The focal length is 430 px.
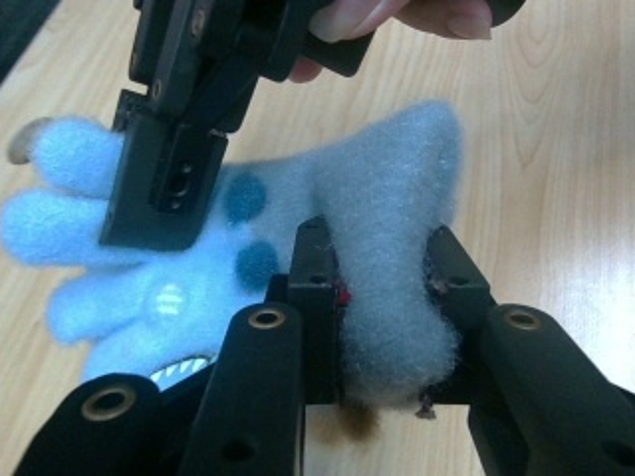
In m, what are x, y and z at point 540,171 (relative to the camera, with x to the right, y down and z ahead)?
(0.124, -0.037, 0.235)

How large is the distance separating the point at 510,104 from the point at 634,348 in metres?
0.15

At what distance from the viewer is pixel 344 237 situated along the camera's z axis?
9.1 centimetres

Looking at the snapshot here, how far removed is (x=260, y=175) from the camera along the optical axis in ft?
0.38

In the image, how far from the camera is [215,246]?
113 mm

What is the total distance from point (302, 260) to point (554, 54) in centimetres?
26.7

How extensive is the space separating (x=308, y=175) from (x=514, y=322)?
60mm

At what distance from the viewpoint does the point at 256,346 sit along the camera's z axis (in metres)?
0.06

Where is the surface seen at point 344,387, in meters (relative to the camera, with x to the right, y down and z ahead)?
(0.005, 0.029, 0.083)

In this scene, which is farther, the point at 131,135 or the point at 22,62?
the point at 22,62

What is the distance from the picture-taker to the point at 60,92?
0.39m

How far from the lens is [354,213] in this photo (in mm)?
92

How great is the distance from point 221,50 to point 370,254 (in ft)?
0.16

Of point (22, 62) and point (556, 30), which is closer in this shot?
point (556, 30)

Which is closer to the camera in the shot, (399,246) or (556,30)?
(399,246)

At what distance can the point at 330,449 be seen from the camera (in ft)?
0.67

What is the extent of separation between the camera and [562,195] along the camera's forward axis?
226 mm

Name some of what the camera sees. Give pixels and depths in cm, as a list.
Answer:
- blue plush toy (389,250): 8.3 cm
